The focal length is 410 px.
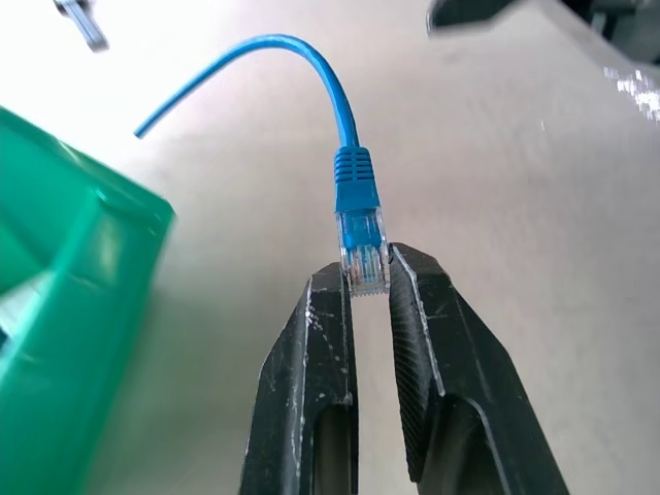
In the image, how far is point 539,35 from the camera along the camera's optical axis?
0.288 m

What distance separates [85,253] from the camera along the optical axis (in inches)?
4.80

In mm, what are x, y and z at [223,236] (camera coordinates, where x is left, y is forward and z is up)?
(49, 185, 5)

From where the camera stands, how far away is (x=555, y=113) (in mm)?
221

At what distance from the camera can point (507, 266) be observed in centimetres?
15.7

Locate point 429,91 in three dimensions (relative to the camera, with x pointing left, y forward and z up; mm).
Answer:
(-61, 251, 98)

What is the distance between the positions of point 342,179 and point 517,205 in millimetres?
105

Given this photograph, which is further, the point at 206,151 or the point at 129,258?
the point at 206,151

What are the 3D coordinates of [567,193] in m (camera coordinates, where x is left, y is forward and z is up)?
(-0.105, 0.179, 0.025)

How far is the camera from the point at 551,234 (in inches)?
6.48

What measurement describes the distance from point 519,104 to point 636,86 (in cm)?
6.8

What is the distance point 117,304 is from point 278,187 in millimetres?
100

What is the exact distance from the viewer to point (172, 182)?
8.51 inches

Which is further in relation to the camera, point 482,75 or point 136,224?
point 482,75

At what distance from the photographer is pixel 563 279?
5.89 inches

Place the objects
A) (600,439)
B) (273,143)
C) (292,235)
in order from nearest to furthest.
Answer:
(600,439), (292,235), (273,143)

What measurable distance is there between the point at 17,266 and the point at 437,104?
228mm

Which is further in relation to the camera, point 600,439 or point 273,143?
point 273,143

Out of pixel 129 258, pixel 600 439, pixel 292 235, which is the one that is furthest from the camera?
pixel 292 235

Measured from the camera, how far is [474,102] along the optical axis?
23.8cm

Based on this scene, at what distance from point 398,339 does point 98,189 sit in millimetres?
114

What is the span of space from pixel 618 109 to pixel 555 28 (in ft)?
0.383

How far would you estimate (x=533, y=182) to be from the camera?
0.614 ft
